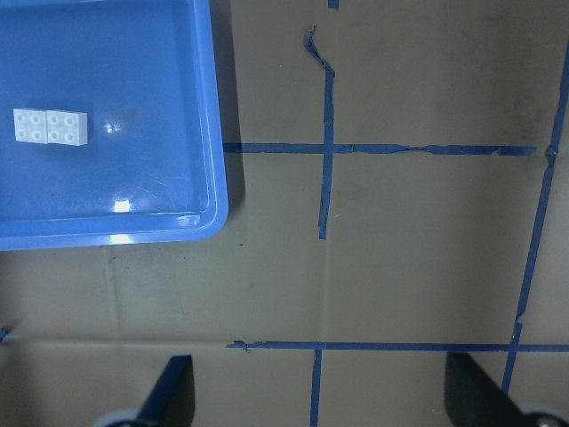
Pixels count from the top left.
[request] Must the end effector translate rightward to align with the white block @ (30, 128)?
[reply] no
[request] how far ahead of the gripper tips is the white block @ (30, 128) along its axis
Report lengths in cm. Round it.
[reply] 26 centimeters
